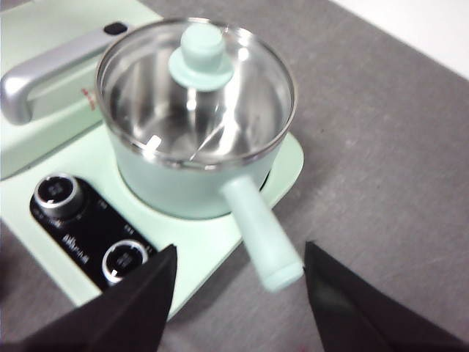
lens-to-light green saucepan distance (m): 0.219
